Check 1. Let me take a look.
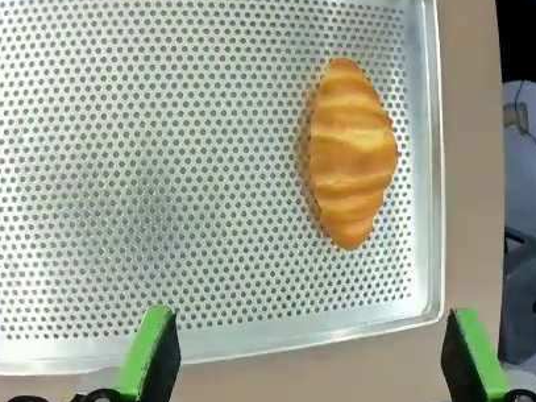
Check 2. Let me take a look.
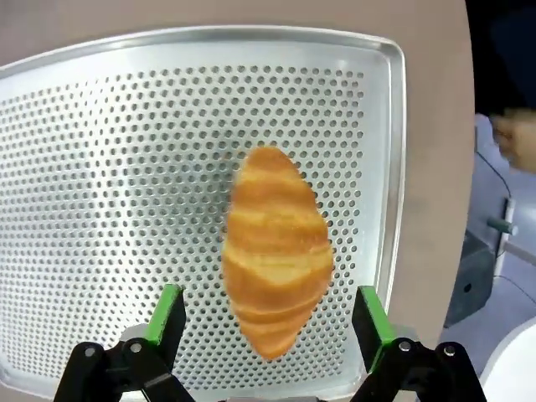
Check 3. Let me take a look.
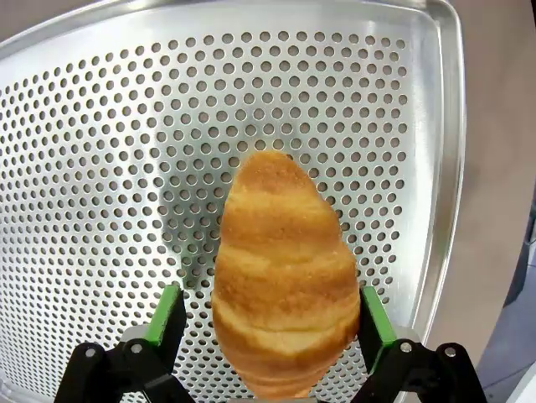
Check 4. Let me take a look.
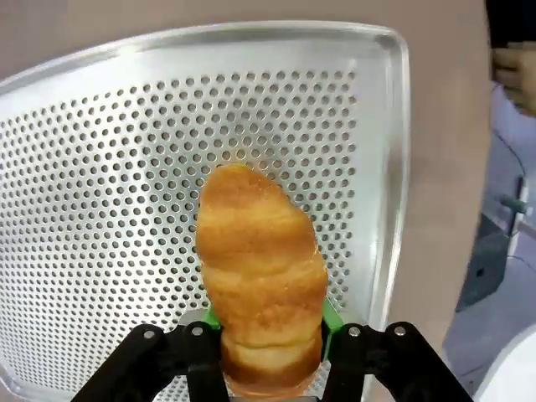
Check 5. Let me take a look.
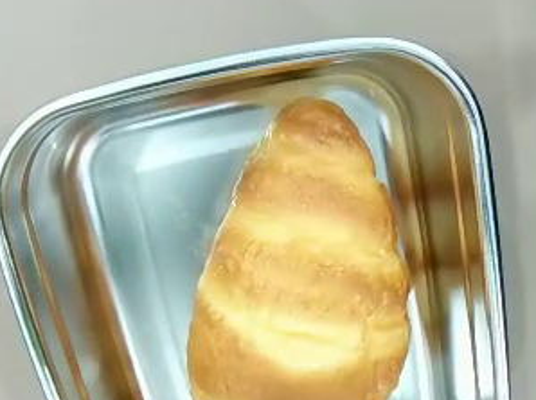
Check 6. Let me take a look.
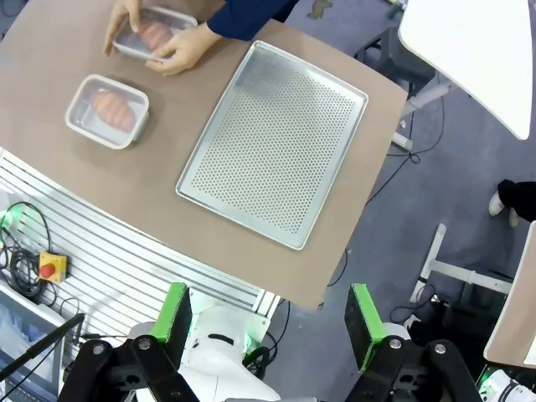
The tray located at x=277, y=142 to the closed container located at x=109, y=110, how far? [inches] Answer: I'd say 15.2 inches.
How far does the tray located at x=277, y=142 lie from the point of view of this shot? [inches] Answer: I'd estimate 26.1 inches.
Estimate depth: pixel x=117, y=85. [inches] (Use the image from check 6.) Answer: Roughly 22.4 inches from the viewpoint.
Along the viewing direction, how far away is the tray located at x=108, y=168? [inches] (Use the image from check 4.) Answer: Roughly 6.3 inches.
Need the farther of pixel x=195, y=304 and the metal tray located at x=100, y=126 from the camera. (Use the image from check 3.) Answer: It would be pixel x=195, y=304.
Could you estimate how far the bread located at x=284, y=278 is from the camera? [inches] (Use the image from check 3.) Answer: The camera is 4.2 inches from the bread located at x=284, y=278.
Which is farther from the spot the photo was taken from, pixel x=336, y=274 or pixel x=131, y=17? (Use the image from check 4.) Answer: The farther one is pixel x=336, y=274.
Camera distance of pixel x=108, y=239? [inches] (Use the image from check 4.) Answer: Around 6.8 inches.
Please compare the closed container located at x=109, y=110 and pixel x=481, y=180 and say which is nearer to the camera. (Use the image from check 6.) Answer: Closer: the closed container located at x=109, y=110
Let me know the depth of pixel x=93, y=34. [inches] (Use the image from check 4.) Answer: Somewhere near 5.2 inches.
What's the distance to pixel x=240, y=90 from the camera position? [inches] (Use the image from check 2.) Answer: 7.2 inches from the camera.
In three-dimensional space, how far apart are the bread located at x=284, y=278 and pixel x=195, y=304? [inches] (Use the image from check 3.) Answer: About 3.0 inches.
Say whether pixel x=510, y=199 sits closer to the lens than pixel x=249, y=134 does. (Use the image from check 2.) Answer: no
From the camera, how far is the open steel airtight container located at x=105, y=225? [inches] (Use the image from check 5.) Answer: Estimated at 8.3 inches.
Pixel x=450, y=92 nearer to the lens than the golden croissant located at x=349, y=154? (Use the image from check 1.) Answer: no
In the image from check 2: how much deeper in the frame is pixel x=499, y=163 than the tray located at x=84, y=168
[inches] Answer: It's 41.6 inches farther away.
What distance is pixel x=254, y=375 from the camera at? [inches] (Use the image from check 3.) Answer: Depth: 4.3 inches.
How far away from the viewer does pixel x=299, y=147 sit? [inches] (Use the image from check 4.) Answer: Somewhere near 6.6 inches.
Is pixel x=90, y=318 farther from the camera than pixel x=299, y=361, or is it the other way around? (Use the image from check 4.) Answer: Pixel x=90, y=318, by depth.
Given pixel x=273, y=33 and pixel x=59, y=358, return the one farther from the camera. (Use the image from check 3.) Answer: That would be pixel x=59, y=358.
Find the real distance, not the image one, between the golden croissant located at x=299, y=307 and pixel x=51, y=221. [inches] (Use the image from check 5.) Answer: Around 3.0 inches, point to point.
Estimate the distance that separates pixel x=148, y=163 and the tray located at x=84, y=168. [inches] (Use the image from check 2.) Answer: Somewhere around 1.8 inches.
